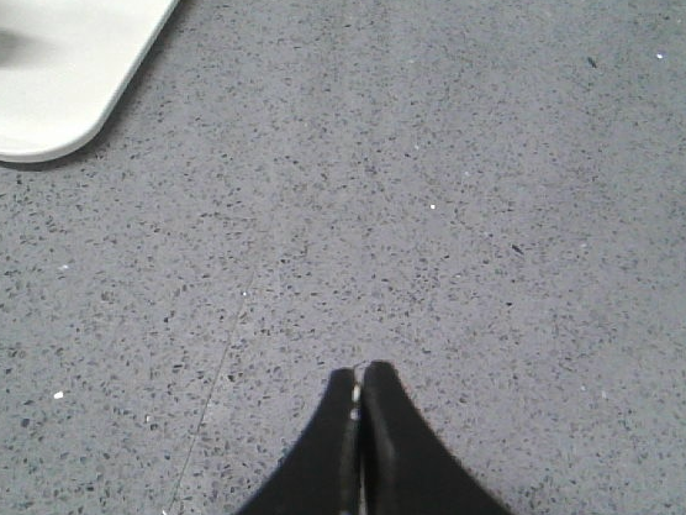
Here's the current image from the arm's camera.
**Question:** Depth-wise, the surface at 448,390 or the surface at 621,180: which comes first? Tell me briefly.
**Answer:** The surface at 448,390.

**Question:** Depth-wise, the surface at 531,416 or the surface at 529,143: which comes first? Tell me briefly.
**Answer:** The surface at 531,416.

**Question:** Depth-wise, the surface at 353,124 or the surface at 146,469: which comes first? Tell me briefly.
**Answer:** The surface at 146,469.

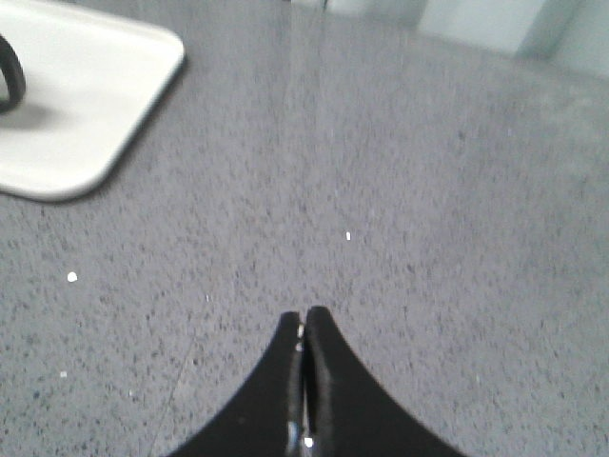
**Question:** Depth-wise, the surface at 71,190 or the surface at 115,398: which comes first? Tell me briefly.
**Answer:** The surface at 115,398.

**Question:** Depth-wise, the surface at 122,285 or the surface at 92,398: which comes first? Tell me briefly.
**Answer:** The surface at 92,398.

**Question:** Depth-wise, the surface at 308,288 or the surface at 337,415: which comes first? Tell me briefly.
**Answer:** The surface at 337,415.

